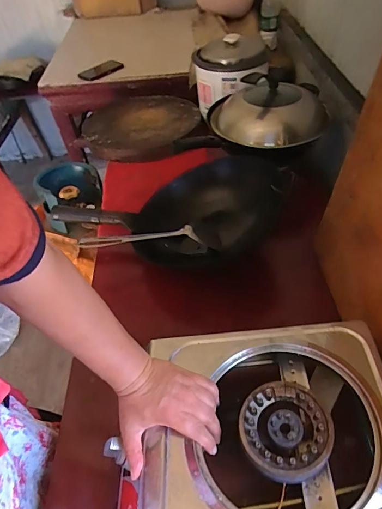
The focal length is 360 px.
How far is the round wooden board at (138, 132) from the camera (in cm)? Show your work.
Edges: (80, 129), (199, 123)
Physical size: about 39.6 cm
Apparent size = sqrt((199 - 80)^2 + (129 - 123)^2) = 119 px
Depth = focal length * physical size / apparent size = 360 * 39.6 / 119 = 119.8 cm
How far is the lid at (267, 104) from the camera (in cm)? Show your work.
Edges: (207, 115), (328, 115)
Physical size: about 31.4 cm
Apparent size = 328 - 207 = 121 px
Depth = focal length * physical size / apparent size = 360 * 31.4 / 121 = 93.4 cm
